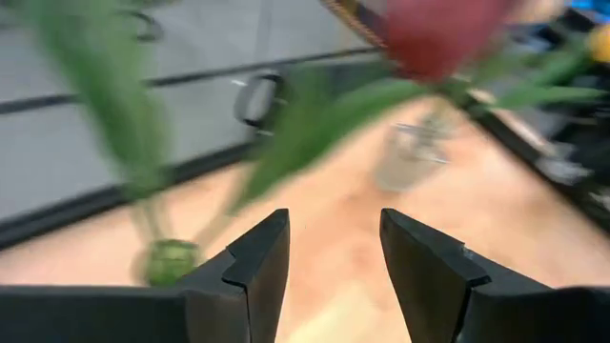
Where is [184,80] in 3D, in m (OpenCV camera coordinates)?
(-0.688, -0.526, 1.720)

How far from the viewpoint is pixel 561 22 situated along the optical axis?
1.026m

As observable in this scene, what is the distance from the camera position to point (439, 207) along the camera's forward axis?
1.618 ft

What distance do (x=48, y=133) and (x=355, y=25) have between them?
2.540 meters

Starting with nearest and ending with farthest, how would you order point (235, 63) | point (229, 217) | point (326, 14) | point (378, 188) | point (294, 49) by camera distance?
point (229, 217)
point (378, 188)
point (235, 63)
point (294, 49)
point (326, 14)

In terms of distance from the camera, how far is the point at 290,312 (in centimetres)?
31.8

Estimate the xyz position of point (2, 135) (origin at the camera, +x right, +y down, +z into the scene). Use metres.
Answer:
(-1.190, -0.151, 1.194)

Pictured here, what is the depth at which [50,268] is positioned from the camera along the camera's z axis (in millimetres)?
273

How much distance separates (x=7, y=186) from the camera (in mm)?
1088

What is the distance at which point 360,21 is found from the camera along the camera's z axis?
2964mm

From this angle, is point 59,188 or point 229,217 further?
point 59,188

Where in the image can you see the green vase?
[172,259]

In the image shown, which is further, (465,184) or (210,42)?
(210,42)

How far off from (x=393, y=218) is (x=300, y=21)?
2.818m

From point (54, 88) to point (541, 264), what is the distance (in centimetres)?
187.3

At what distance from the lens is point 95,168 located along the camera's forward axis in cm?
123.5

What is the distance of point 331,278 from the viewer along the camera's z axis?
356 mm

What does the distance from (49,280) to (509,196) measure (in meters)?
0.680
